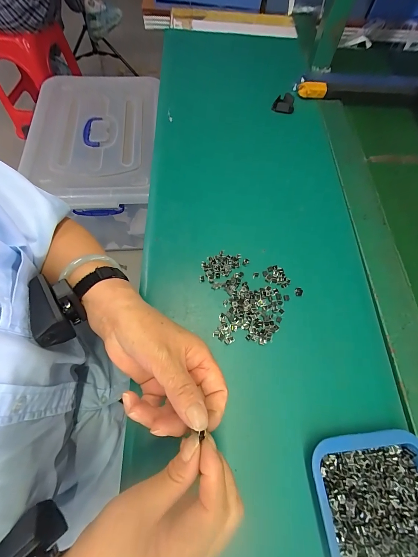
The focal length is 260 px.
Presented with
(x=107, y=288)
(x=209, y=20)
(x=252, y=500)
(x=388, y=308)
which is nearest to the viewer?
(x=107, y=288)

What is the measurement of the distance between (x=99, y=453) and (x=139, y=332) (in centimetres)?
27.4

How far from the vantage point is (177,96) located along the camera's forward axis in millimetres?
736

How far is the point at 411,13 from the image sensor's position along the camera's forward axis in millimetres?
647

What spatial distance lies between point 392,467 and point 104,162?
101.6cm

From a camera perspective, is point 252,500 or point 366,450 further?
point 252,500

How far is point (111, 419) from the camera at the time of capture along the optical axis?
0.373 metres

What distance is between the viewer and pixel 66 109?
3.257 ft

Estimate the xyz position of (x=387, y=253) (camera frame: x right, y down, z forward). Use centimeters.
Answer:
(25.7, -3.7, 37.1)

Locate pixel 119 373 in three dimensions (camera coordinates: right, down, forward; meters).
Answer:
(-0.139, 0.146, 0.398)

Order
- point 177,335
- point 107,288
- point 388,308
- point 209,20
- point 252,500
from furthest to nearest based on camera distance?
point 209,20, point 388,308, point 252,500, point 107,288, point 177,335

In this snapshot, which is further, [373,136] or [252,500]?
[373,136]

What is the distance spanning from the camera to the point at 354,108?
1.680ft

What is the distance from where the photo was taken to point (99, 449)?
361mm

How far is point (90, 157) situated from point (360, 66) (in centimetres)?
84.1

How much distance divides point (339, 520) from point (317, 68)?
707 mm

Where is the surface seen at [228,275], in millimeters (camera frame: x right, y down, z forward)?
(25, -4, 338)

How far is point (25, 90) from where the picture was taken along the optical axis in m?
1.442

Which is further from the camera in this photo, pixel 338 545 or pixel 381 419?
pixel 381 419

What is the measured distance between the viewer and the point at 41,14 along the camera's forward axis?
102.4 centimetres

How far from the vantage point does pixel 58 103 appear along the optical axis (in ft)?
3.335

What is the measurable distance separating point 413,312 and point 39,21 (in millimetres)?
1603

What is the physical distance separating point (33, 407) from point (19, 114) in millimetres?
1707
